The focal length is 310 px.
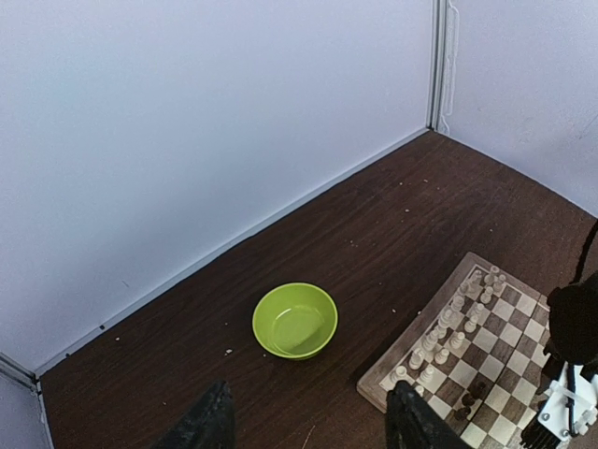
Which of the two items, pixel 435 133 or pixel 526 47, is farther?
pixel 435 133

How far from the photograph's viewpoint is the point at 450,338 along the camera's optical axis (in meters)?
0.38

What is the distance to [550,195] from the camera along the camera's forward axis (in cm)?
58.1

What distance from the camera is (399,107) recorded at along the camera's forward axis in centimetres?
73.1

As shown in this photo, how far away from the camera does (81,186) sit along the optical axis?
37.0 cm

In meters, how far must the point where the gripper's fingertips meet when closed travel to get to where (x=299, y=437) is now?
0.31

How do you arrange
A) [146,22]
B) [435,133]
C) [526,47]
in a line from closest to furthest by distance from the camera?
[146,22] → [526,47] → [435,133]

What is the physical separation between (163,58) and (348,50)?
0.36 meters

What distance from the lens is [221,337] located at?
1.469 ft

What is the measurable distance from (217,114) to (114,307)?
15.32 inches

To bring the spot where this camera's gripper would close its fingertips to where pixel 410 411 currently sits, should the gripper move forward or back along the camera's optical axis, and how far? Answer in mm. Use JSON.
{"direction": "back", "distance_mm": 22}

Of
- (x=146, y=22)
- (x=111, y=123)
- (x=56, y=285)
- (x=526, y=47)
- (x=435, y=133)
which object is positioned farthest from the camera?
(x=435, y=133)

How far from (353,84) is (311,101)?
0.374 feet

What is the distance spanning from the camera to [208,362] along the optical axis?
42.0cm

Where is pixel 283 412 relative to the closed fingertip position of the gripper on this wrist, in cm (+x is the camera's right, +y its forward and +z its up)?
(-3.2, 26.7, -17.8)

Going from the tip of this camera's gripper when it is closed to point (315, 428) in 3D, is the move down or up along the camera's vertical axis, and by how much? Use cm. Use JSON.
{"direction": "down", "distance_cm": 19.1}

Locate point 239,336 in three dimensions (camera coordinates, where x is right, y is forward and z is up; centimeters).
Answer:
(-10.2, 44.7, -15.4)

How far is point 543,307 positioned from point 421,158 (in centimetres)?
45.5

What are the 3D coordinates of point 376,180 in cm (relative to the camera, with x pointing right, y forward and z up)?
(15.0, 67.3, 11.6)

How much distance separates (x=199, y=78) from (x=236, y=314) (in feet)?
1.20

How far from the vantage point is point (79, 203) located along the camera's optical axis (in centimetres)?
37.9

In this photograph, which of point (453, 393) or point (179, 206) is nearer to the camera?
point (453, 393)

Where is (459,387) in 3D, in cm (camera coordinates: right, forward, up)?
(18.8, 32.9, -19.2)

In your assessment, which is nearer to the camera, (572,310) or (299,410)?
(572,310)

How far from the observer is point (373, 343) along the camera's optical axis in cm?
41.6

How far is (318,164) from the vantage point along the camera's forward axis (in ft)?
2.14

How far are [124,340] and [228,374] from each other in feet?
0.67
